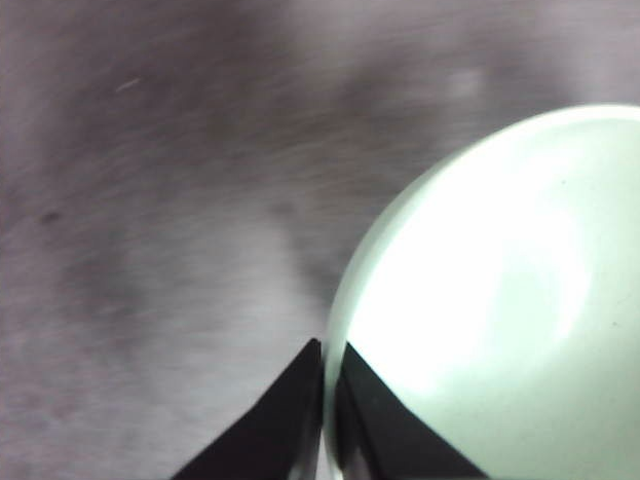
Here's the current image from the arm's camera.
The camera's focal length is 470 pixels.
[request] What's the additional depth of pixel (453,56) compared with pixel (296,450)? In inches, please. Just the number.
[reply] 4.0
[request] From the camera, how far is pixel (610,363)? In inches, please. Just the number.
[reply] 6.6
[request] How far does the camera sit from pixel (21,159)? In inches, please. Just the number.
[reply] 5.9
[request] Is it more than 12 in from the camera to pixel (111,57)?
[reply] no
